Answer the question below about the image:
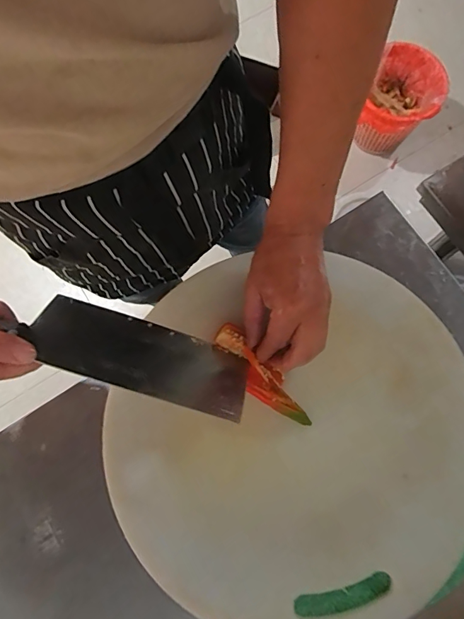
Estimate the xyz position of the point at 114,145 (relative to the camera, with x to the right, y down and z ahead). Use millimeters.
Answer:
(-84, -117, 299)

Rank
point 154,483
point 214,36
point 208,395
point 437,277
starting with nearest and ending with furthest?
point 214,36
point 208,395
point 154,483
point 437,277

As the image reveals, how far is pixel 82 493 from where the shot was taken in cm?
42.2

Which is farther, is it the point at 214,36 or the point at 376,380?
the point at 376,380

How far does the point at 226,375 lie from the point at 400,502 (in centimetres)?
20.8

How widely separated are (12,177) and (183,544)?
351mm

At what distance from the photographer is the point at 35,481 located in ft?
1.39

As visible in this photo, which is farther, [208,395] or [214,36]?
[208,395]

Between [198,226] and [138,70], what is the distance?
23.1cm

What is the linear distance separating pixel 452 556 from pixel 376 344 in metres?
0.20

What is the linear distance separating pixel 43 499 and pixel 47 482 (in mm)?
16

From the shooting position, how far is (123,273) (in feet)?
1.82

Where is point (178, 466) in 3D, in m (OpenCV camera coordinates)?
(-0.054, 0.158, 0.421)

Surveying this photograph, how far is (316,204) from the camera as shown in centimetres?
37.7

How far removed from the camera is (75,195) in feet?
1.15

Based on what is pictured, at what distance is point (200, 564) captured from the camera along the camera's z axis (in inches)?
15.45

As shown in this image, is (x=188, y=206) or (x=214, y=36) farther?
(x=188, y=206)

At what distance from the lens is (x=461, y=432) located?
404 mm

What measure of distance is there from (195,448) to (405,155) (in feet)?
4.41

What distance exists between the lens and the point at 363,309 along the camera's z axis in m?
0.44

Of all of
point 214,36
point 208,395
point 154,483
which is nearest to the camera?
point 214,36

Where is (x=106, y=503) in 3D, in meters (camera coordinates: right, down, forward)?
(-0.126, 0.194, 0.420)

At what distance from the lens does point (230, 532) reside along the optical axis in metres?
0.41
